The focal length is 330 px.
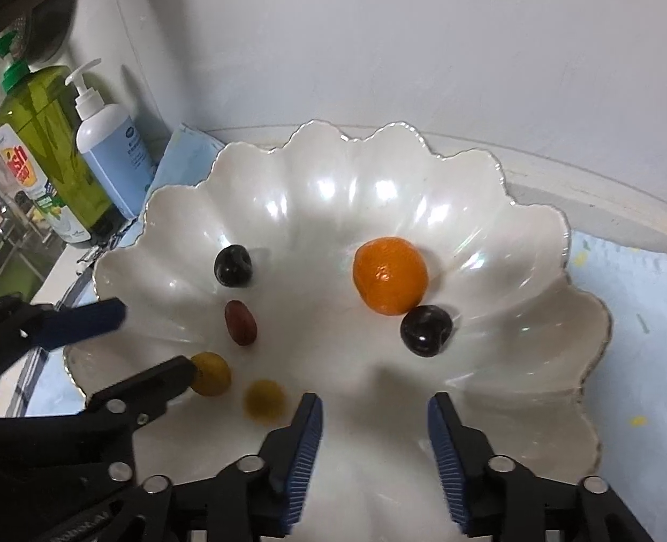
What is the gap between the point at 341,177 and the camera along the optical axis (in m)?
0.233

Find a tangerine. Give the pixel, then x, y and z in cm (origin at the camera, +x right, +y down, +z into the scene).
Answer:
(391, 276), at (3.0, 0.3, 17.0)

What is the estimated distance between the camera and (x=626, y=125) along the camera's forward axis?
141mm

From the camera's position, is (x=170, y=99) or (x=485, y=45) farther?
(x=170, y=99)

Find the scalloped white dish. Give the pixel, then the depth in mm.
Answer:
(558, 287), 135 mm

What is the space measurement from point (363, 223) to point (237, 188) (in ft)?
0.320

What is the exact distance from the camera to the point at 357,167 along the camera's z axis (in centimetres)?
22.8

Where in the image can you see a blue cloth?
(654, 318)

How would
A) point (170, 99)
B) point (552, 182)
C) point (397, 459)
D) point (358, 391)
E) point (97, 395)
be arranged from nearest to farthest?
point (97, 395), point (397, 459), point (358, 391), point (552, 182), point (170, 99)

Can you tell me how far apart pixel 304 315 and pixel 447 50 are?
0.638 feet

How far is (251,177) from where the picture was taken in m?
0.235

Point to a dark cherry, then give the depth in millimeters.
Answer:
[425, 331], 164 millimeters

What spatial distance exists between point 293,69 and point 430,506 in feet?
0.937

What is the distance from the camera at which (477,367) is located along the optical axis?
0.156 metres

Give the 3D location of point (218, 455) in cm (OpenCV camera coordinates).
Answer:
(-6.8, 9.9, 15.6)

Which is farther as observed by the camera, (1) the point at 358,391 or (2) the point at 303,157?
(2) the point at 303,157

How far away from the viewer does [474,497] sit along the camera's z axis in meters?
0.061

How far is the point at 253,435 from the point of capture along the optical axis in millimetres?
163

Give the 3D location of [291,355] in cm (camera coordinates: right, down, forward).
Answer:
(-2.6, 5.0, 19.1)

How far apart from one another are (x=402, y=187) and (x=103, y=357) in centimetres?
22.2

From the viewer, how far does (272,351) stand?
0.194m

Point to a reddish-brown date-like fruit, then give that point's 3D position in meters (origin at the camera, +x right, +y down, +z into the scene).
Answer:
[240,323], at (-0.057, 0.030, 0.193)
